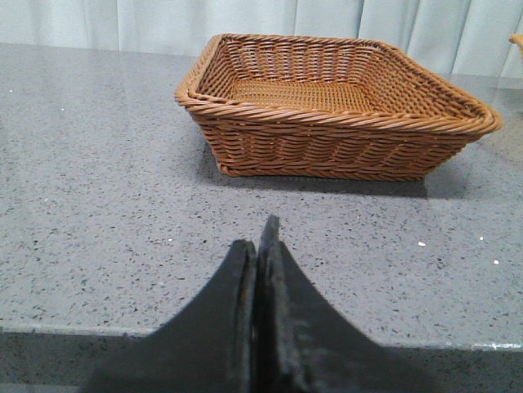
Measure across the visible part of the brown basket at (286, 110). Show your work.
Physical size ≈ 23.1 cm
Edge pixels: (179, 103), (495, 112)
Apparent size = √((495 − 179)² + (112 − 103)²) = 316 px
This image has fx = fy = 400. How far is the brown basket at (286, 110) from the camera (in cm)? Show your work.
Depth = focal length × physical size / apparent size = 400 × 23.1 / 316 = 29.2 cm
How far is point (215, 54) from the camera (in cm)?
46.2
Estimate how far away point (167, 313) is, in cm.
19.3
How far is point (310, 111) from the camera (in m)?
0.271
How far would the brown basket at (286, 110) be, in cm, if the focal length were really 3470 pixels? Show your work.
Depth = focal length × physical size / apparent size = 3470 × 23.1 / 316 = 253.7 cm
